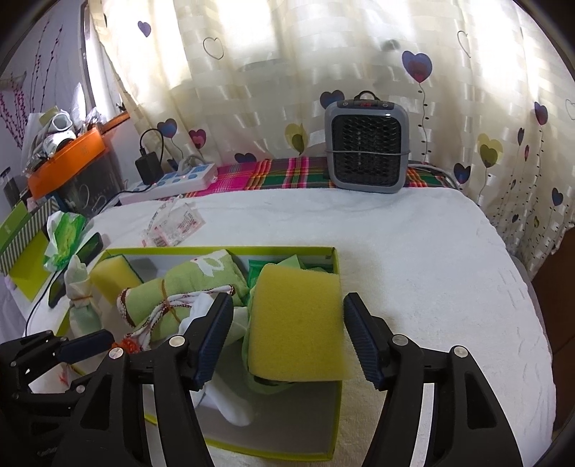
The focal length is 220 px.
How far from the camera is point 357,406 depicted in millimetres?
109

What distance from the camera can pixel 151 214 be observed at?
12.85 inches

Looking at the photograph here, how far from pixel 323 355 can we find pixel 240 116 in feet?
1.385

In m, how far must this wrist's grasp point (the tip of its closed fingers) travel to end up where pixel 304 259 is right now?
0.052

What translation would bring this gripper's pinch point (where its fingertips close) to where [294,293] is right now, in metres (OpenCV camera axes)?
(0.003, -0.008, -0.012)

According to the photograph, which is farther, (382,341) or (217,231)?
(217,231)

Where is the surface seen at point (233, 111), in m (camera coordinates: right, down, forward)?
(-0.101, -0.251, 0.367)

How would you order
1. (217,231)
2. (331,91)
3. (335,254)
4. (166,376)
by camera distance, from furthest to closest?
(331,91), (217,231), (335,254), (166,376)

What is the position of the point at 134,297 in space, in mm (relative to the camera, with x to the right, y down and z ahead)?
(-116, 43, 137)

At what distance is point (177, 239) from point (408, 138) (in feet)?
1.077

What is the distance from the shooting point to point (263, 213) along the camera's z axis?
0.924 ft

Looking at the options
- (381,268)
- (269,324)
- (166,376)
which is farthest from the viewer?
(381,268)

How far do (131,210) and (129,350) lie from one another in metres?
0.329

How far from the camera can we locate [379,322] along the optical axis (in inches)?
3.42

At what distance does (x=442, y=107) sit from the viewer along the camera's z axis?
0.277m

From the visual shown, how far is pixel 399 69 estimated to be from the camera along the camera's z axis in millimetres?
267

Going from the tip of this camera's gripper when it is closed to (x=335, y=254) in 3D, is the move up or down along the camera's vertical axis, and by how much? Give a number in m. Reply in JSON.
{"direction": "up", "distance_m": 0.027}

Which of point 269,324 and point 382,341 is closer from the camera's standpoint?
point 382,341

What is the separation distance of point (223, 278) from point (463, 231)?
26.9 centimetres

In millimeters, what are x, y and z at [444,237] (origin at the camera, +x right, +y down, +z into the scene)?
(180, -4, 204)

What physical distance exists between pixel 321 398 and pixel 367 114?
0.969 ft

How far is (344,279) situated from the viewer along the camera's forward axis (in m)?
0.188

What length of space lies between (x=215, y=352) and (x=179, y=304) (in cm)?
7.8

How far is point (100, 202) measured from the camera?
0.455 meters

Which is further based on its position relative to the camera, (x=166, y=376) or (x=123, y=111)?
(x=123, y=111)

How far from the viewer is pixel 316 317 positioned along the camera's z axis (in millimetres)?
108

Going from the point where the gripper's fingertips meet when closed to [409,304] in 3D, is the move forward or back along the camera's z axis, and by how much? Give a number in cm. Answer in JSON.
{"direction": "forward", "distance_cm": 2.9}
